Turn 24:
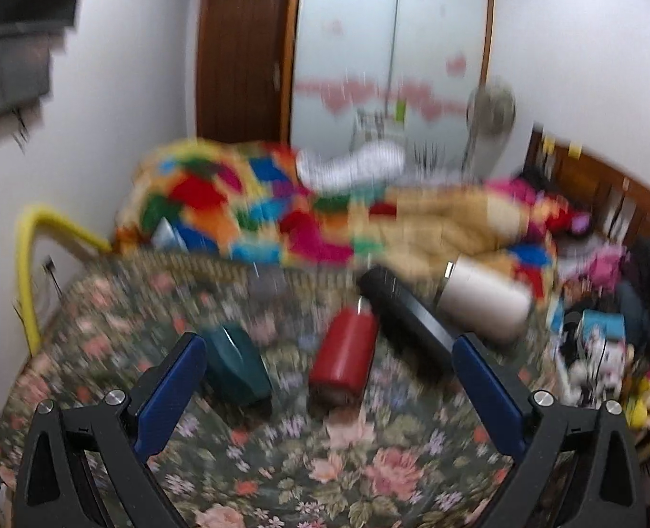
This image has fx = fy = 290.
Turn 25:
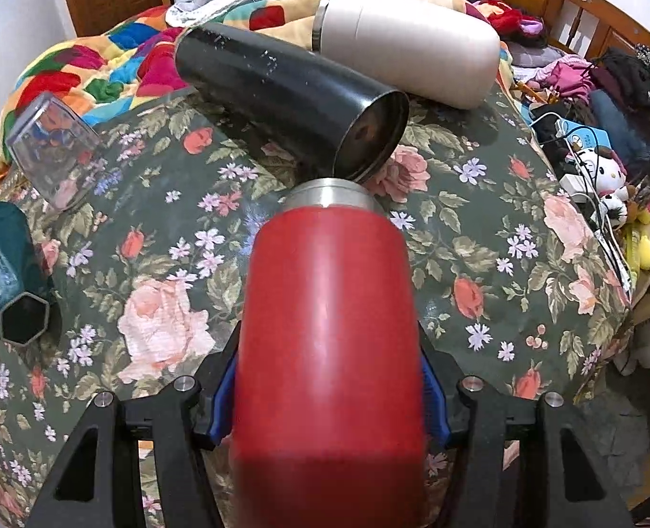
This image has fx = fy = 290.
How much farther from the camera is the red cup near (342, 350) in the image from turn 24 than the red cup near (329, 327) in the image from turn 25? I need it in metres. 0.23 metres
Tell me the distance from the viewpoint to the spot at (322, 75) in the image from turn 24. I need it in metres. 1.79 metres
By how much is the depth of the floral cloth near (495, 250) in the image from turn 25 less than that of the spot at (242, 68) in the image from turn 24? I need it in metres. 2.01 metres
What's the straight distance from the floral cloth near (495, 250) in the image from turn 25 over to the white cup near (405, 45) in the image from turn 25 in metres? 0.15 metres
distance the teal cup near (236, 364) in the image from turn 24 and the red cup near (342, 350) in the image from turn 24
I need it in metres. 0.11 metres
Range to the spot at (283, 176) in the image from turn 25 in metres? 0.17 metres
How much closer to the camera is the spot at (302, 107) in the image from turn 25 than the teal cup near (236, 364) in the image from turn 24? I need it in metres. 0.15 metres
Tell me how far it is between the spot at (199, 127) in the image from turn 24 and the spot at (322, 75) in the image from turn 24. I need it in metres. 1.37 metres
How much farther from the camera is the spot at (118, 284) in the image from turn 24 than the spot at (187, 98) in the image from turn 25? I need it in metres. 0.34 metres
